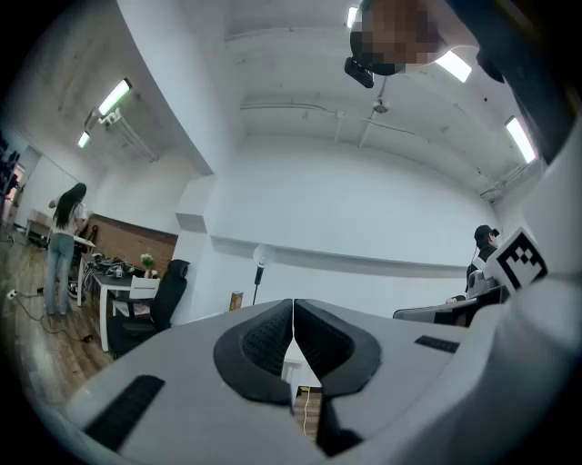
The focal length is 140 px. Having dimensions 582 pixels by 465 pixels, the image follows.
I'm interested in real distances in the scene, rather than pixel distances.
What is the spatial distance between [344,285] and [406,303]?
80.1cm

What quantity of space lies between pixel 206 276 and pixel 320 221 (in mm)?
1312

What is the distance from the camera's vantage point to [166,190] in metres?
1.63

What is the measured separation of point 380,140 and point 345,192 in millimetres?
1086

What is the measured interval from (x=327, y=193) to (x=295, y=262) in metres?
0.80

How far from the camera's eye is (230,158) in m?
1.56

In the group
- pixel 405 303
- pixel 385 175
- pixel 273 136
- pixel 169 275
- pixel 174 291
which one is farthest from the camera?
pixel 273 136

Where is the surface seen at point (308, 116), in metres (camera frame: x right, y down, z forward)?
(0.221, -1.475, 1.442)

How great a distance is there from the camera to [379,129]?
137.0cm

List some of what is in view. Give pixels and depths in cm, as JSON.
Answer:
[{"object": "lamp", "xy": [259, 265], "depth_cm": 87.4}]

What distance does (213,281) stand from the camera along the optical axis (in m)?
1.30

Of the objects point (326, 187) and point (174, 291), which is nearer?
point (174, 291)

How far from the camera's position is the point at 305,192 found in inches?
56.12

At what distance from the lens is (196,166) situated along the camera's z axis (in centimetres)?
123.4

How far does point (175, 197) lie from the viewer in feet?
5.17

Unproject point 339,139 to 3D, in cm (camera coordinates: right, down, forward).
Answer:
(68.5, -131.7, 167.4)

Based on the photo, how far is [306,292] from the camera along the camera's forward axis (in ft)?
4.09

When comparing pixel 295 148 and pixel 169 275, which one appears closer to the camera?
pixel 169 275
